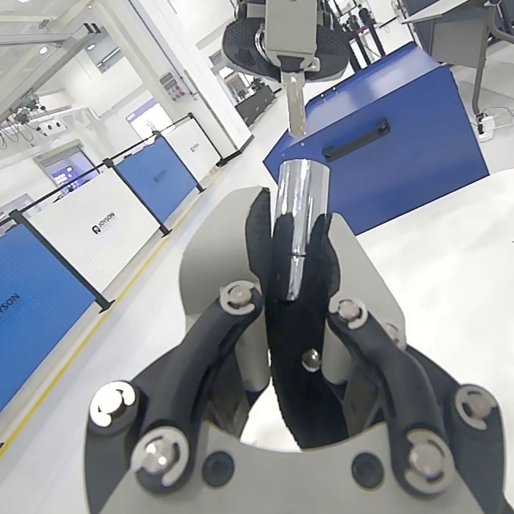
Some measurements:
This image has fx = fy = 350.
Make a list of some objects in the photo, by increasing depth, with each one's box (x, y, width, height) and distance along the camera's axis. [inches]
blue metal box: [264, 44, 224, 190], 26.6 in
white barrier panel: [29, 172, 130, 119], 144.1 in
blue barrier panel: [115, 137, 82, 87], 190.0 in
white barrier panel: [163, 118, 57, 65], 231.6 in

